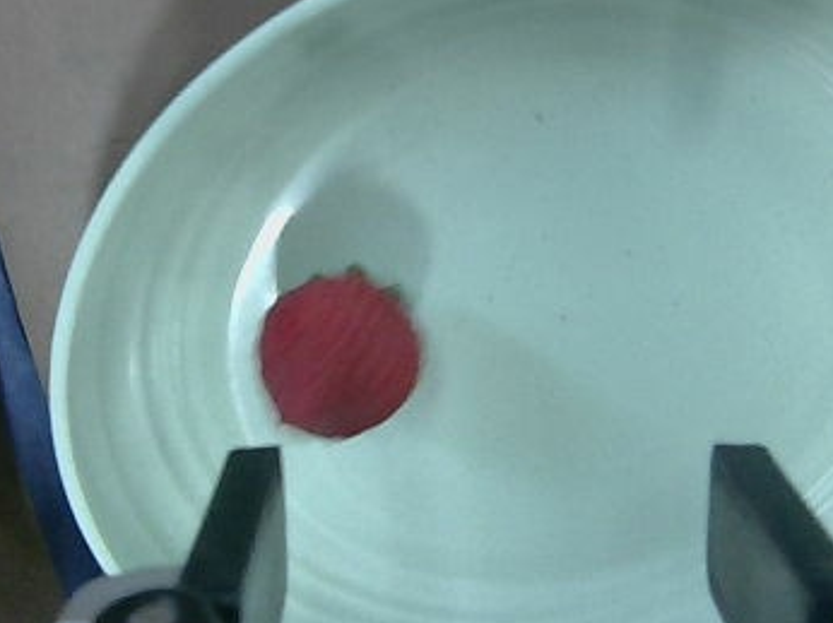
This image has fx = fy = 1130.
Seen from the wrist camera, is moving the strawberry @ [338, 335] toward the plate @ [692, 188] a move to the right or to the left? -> Right.
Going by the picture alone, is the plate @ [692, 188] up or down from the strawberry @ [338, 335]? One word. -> Up.
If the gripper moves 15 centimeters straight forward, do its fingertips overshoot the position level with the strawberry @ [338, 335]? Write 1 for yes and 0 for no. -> 1
